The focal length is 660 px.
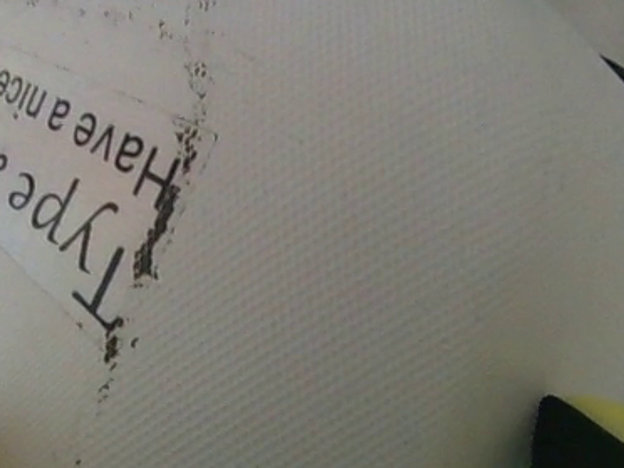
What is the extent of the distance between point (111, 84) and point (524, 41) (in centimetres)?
6.6

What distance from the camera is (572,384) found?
10.4 centimetres

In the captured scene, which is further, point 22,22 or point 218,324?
point 22,22

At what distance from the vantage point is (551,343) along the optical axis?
0.328 ft

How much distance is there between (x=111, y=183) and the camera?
0.328 feet

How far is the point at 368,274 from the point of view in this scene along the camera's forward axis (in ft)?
0.292

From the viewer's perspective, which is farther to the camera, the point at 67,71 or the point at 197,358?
the point at 67,71

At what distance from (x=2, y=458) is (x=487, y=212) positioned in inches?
3.14

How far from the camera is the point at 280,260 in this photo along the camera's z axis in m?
0.089

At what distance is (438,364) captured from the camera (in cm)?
9.1

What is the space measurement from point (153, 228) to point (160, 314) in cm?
1.3

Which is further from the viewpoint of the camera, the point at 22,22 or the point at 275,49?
the point at 22,22

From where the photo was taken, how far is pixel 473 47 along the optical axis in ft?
0.321

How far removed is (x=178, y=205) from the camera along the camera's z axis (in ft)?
0.307

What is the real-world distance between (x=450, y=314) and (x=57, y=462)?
58mm

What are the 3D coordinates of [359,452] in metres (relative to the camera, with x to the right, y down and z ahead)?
(0.006, 0.028, 0.088)

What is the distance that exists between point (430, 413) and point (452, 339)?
0.010 meters

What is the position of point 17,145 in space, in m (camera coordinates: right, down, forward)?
(-0.054, -0.016, 0.115)

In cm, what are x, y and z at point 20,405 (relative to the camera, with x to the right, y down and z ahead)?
(-4.4, 2.6, 9.8)

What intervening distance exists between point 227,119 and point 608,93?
2.40 inches

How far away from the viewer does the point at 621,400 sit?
11.1cm
